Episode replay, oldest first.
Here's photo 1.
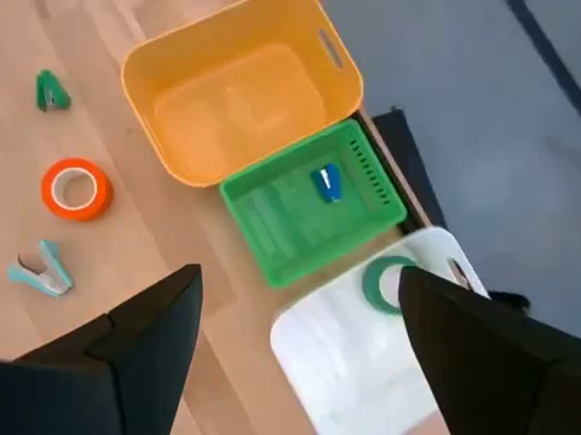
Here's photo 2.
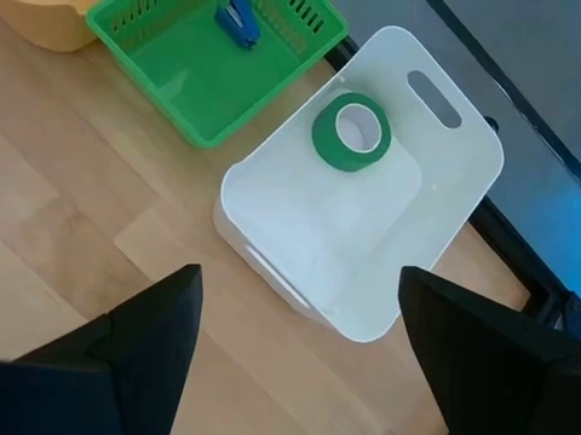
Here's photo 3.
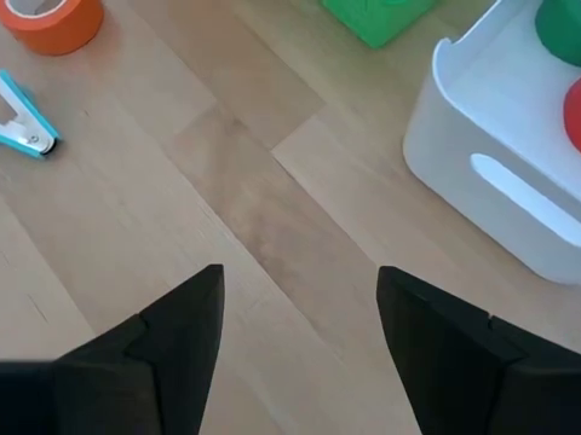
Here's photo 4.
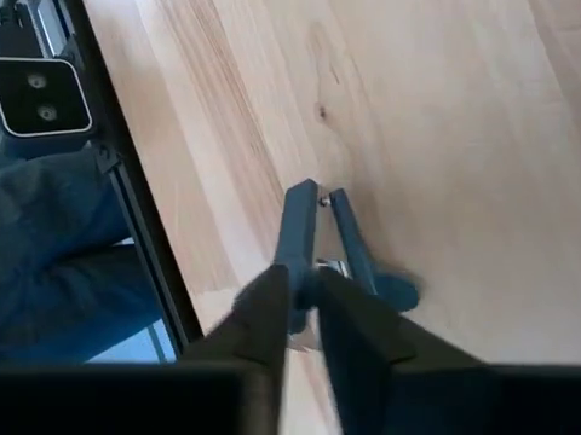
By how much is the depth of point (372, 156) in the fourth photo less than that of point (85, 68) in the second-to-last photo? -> 11.6 cm
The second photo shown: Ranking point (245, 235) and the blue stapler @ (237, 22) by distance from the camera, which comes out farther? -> the blue stapler @ (237, 22)
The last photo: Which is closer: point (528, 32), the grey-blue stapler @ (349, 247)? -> point (528, 32)
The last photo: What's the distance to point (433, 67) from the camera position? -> 11.6 cm
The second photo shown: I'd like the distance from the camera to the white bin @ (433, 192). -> 34.9 cm
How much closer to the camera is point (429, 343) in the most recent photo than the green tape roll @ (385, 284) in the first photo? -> 34.3 cm
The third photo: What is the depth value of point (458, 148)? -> 17.9 cm
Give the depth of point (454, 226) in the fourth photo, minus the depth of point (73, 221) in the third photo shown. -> -10.2 cm
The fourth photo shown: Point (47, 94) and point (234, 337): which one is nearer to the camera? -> point (234, 337)
